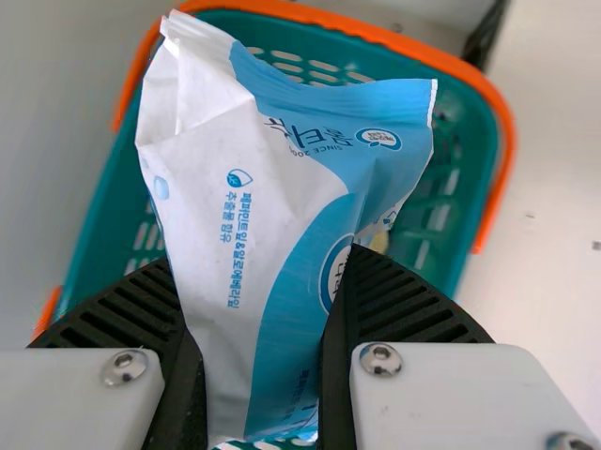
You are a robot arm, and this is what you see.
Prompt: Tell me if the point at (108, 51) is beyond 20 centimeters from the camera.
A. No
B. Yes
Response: B.

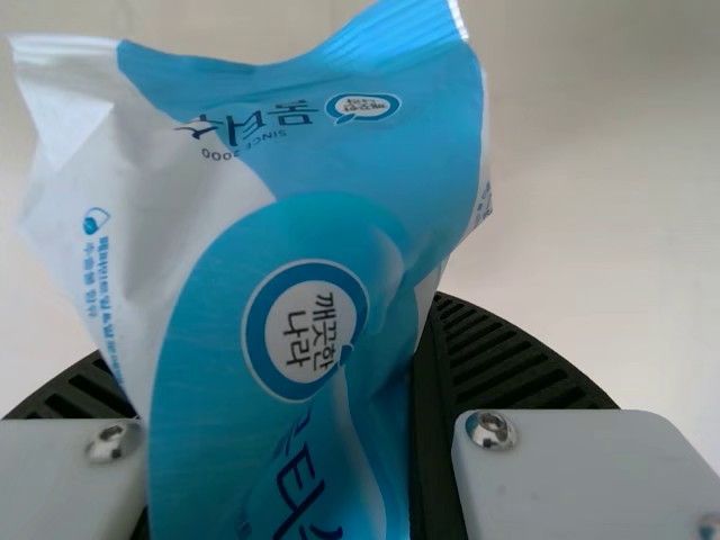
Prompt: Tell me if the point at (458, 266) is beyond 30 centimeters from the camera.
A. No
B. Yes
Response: A.

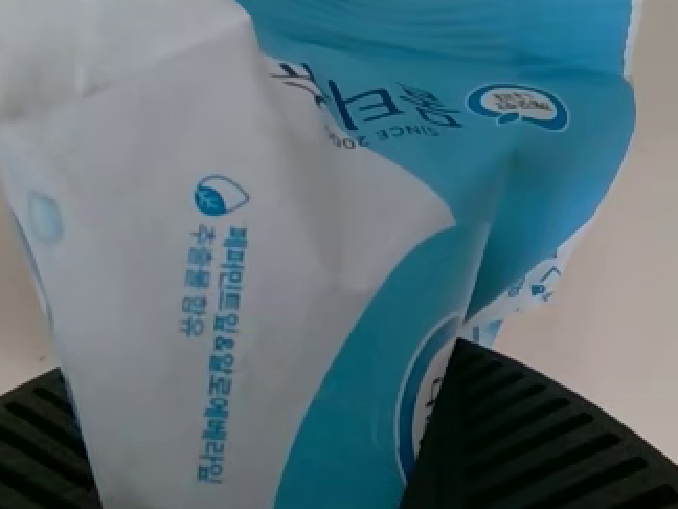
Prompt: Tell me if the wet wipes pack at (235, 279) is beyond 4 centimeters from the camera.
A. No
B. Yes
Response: B.

